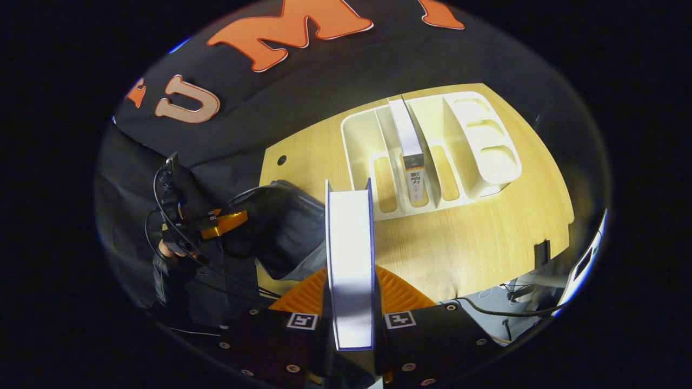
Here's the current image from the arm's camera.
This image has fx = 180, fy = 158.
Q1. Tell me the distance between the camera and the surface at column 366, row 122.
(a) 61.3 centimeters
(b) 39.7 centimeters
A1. b

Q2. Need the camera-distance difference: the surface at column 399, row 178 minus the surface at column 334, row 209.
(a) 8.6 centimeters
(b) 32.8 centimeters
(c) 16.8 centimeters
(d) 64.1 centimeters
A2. b

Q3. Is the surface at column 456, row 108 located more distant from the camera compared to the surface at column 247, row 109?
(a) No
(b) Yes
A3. a

